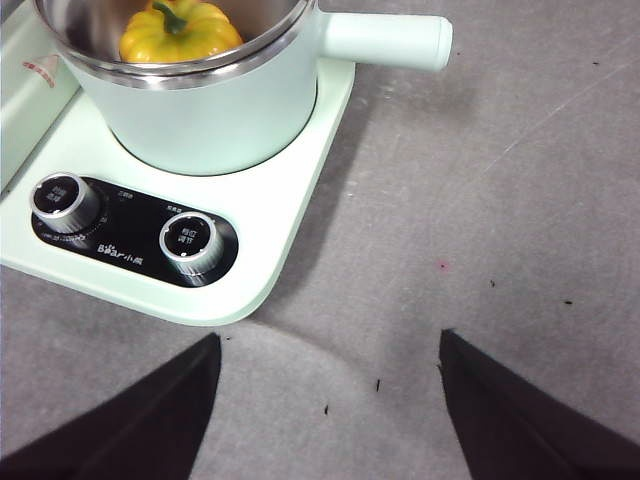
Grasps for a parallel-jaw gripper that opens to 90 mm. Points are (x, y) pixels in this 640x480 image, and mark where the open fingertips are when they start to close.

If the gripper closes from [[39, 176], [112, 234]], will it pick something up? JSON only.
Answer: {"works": true}

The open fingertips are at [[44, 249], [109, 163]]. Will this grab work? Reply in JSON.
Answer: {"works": false, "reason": "blocked"}

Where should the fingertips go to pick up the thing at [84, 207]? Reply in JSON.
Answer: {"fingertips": [[35, 240], [103, 178]]}

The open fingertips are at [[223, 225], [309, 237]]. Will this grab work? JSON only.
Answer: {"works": false, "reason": "finger_hits_object"}

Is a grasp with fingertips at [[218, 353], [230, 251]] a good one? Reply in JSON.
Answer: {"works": false, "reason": "finger_hits_object"}

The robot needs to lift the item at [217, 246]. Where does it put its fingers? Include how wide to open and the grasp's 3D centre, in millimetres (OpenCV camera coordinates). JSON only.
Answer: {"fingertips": [[132, 239], [257, 256]], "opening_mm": 77, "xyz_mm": [-80, 6, 273]}

